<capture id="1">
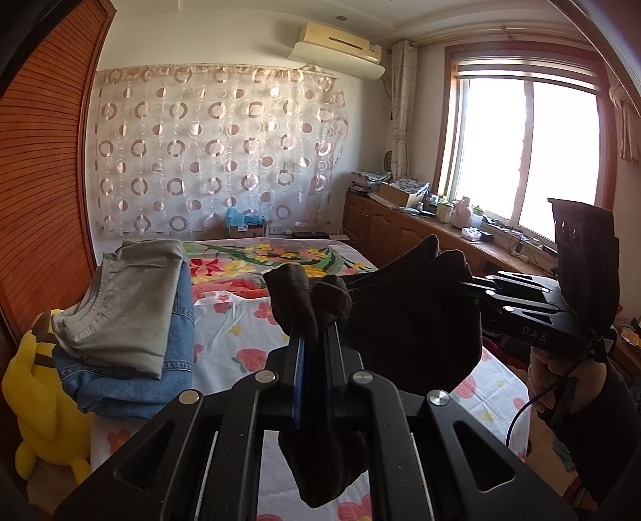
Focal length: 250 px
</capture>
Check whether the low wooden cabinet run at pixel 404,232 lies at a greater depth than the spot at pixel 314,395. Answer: Yes.
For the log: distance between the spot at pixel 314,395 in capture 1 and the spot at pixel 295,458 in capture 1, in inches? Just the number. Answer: 1.4
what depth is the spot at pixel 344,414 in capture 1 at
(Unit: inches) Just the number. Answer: 2.5
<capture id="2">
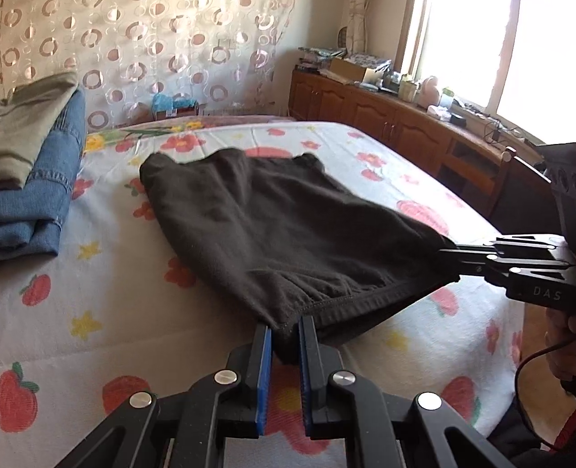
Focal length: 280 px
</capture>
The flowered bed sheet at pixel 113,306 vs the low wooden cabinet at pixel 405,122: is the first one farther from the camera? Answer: No.
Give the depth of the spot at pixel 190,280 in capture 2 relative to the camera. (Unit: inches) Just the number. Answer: 7.7
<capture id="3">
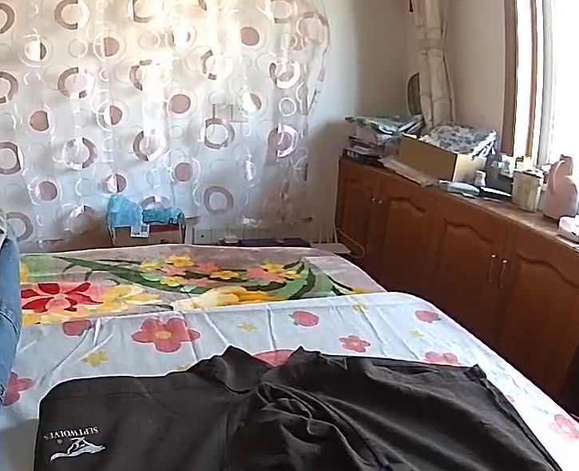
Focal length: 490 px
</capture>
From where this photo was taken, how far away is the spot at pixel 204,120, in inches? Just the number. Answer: 84.2
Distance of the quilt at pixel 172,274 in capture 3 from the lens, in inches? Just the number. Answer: 53.6
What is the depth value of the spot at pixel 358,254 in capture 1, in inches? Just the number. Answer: 60.7
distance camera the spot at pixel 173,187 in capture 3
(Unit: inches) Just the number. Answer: 84.9
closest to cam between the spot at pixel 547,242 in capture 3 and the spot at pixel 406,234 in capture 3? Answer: spot at pixel 547,242 in capture 3
